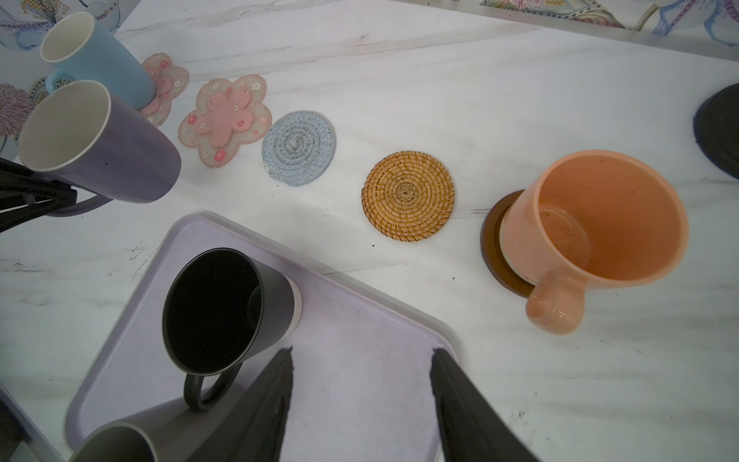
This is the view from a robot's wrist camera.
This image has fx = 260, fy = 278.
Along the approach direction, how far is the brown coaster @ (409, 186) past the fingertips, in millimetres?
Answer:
232 millimetres.
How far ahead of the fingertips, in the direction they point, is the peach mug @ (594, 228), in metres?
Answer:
0.148 metres.
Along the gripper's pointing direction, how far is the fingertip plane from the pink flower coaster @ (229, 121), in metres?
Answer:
0.351 metres.
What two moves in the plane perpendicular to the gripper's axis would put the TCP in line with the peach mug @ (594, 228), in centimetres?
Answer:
21.2 centimetres right / 2.4 centimetres down.
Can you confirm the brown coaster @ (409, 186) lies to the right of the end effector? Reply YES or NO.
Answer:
YES.
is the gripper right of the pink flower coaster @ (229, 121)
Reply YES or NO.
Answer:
YES.
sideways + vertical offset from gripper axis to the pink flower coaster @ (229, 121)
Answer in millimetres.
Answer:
203 millimetres left / 39 millimetres up.
